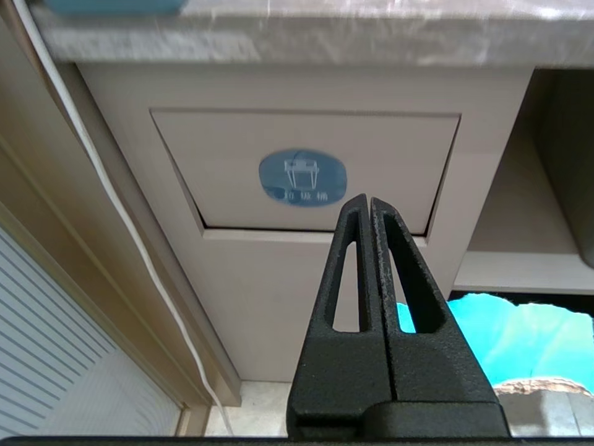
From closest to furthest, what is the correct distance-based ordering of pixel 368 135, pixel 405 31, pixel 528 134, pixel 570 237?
pixel 405 31
pixel 368 135
pixel 570 237
pixel 528 134

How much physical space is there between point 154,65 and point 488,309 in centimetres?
33.8

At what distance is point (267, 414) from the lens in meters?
0.911

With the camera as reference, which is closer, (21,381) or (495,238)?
(21,381)

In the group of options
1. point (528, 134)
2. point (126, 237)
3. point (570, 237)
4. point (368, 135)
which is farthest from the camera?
point (528, 134)

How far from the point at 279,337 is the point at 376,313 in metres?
0.714

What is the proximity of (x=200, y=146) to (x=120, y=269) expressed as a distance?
0.221 meters

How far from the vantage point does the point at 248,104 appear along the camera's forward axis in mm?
376

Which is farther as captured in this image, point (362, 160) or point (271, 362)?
point (271, 362)

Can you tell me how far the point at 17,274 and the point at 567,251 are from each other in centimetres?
74.3

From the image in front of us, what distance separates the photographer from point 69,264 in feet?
1.565

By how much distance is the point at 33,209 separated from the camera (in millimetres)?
420

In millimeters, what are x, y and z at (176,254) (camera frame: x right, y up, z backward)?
(-169, -44, -586)

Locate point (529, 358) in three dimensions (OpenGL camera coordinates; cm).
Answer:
(7.0, -4.1, -11.5)

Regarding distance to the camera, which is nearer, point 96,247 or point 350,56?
point 350,56

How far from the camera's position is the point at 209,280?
2.083ft

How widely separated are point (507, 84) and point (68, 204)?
0.448 meters

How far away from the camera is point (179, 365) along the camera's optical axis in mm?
773

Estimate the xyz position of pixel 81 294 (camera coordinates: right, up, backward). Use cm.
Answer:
(-26.0, -8.7, -51.1)

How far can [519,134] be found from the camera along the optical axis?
2.666ft

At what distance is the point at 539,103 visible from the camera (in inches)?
30.13

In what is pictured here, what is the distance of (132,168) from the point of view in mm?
462

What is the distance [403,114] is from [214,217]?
0.282 metres
